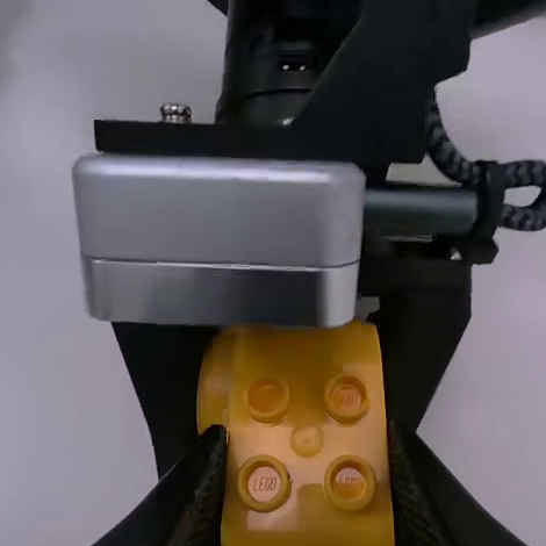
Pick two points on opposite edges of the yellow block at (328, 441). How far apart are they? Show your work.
Physical span ~ 3.1 cm
Opposite edges: (229, 446), (386, 439)
Span in the image = sqrt((386 - 229)**2 + (446 - 439)**2) = 157 px
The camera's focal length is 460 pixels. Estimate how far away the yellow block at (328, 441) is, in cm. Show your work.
Distance from the camera = focal length * physical span / span in the image = 460 * 3.1 / 157 = 9.1 cm
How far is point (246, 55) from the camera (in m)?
0.122
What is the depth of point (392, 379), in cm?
12.4
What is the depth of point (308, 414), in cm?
9.1
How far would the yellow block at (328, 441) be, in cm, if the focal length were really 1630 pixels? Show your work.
Distance from the camera = focal length * physical span / span in the image = 1630 * 3.1 / 157 = 32.2 cm
